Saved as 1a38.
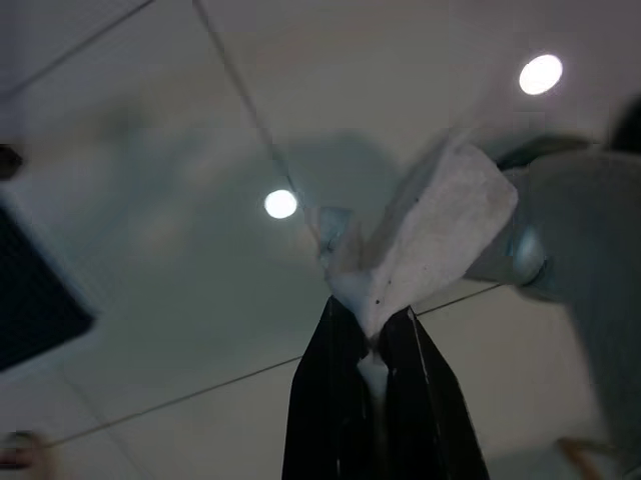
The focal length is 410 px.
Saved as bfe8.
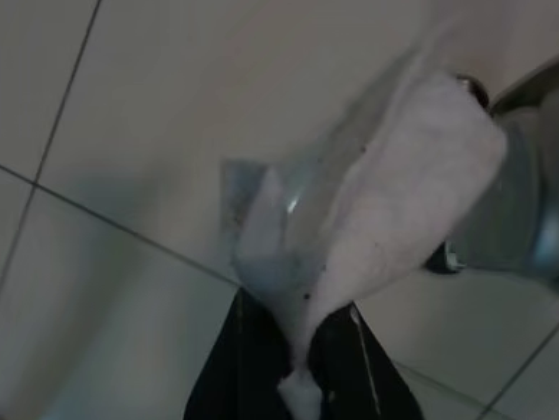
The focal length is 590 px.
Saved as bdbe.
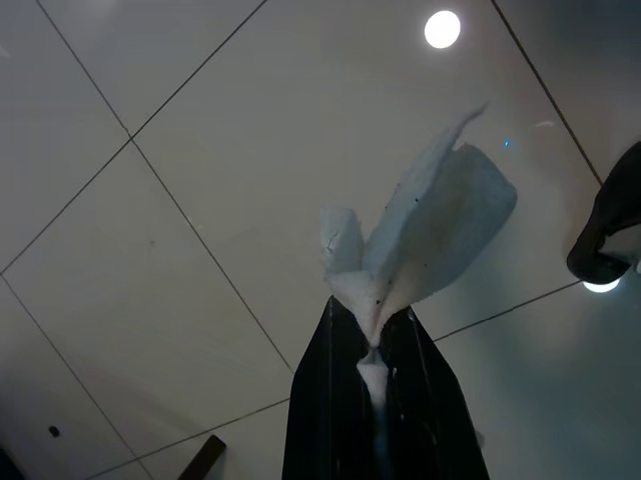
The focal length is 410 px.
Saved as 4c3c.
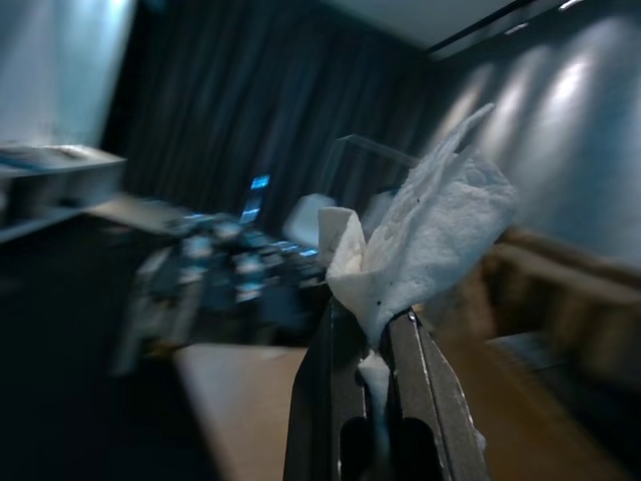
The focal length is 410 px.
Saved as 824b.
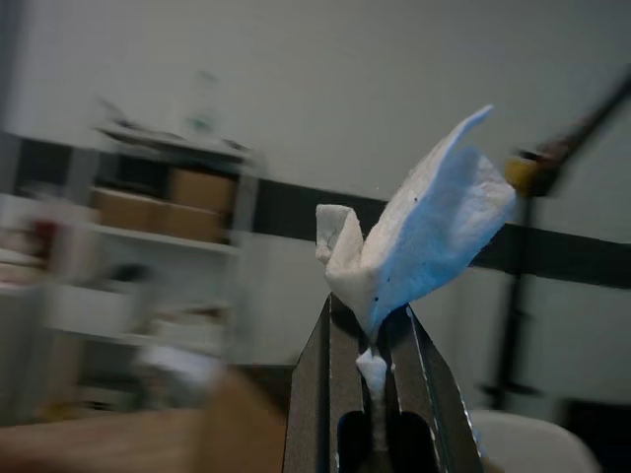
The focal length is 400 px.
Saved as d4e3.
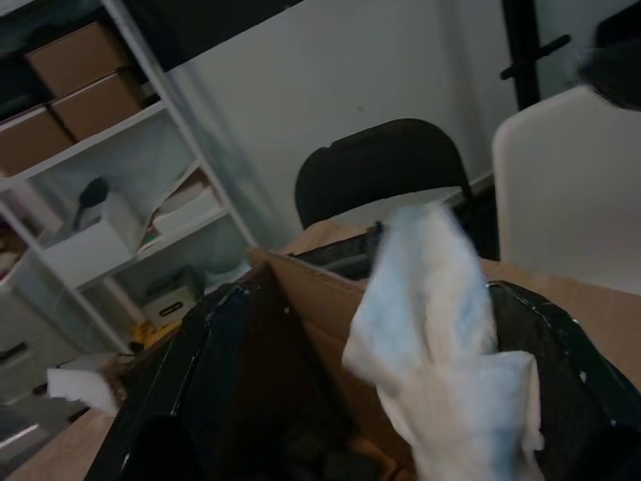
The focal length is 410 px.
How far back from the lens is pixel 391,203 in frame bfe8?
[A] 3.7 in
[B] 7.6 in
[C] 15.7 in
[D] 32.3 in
[A] 3.7 in
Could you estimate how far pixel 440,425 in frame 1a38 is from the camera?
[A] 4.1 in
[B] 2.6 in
[B] 2.6 in
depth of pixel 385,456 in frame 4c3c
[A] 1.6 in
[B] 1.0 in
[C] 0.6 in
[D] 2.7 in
[D] 2.7 in
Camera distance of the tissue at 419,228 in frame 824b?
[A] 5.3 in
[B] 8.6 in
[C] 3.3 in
[C] 3.3 in
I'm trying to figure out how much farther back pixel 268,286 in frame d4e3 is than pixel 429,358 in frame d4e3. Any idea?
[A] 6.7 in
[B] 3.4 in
[A] 6.7 in
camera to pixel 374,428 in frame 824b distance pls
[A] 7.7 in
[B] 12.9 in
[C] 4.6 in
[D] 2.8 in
[D] 2.8 in
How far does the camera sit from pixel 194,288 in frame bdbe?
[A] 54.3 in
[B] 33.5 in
[B] 33.5 in
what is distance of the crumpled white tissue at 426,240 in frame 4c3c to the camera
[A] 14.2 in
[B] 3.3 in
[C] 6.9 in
[B] 3.3 in
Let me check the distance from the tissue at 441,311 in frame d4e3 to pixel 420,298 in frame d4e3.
0.3 in
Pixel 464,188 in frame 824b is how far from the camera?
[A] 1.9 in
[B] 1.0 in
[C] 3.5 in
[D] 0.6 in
[C] 3.5 in
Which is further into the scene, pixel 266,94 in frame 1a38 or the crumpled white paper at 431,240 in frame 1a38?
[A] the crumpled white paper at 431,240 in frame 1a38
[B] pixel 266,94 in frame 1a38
[B] pixel 266,94 in frame 1a38
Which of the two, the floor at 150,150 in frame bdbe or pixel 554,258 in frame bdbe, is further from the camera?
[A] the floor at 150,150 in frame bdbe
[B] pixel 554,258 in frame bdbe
[A] the floor at 150,150 in frame bdbe
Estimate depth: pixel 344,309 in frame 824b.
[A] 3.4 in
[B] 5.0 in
[A] 3.4 in
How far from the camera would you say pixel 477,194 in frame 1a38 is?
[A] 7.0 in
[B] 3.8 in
[B] 3.8 in
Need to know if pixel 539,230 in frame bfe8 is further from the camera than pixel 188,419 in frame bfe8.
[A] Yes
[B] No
[A] Yes
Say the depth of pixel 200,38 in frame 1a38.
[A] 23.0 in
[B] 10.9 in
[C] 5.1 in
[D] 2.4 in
[A] 23.0 in
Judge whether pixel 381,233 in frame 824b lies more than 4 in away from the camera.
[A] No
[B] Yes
[A] No
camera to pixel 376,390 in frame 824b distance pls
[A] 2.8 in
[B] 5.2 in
[A] 2.8 in
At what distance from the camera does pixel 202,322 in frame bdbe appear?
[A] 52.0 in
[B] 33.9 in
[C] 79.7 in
[B] 33.9 in
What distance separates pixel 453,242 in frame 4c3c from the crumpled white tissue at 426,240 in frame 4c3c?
0.3 in
